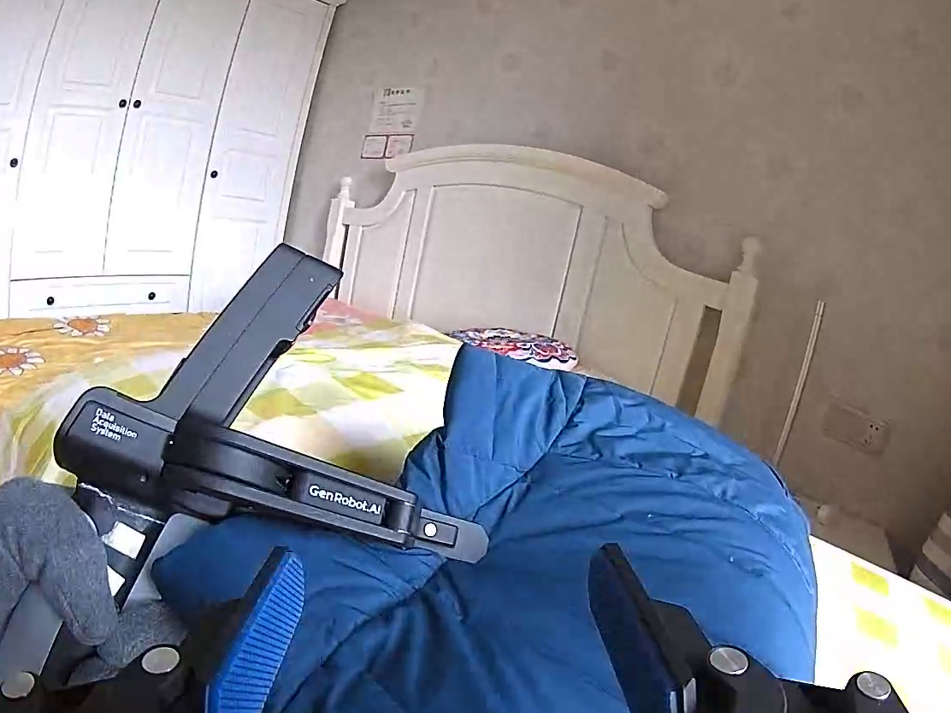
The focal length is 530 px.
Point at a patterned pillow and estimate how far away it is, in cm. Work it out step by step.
Location: (528, 343)
Edge pixels: (452, 331), (576, 357)
Apparent span = √((576 - 452)² + (357 - 331)²) = 127 px
True span ≈ 32.4 cm
Depth = focal length × true span / apparent span = 530 × 32.4 / 127 = 135.2 cm
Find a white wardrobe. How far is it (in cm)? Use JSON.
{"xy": [125, 85], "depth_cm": 144.1}
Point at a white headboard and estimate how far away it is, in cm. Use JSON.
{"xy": [481, 235], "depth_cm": 157.2}
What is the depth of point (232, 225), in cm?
209.7
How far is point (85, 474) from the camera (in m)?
0.153
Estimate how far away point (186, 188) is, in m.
1.859
